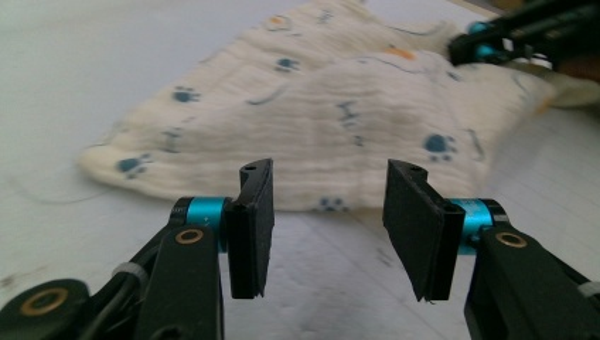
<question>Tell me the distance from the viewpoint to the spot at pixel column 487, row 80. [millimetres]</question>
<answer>221 millimetres</answer>
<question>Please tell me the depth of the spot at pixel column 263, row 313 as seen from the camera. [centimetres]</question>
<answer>11.8 centimetres</answer>
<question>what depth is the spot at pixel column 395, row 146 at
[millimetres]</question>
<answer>152 millimetres</answer>
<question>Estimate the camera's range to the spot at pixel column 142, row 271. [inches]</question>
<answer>2.5 inches</answer>
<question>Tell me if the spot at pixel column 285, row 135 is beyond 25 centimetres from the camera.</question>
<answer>No</answer>
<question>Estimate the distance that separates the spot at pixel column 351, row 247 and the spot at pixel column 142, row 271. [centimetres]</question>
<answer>9.7 centimetres</answer>
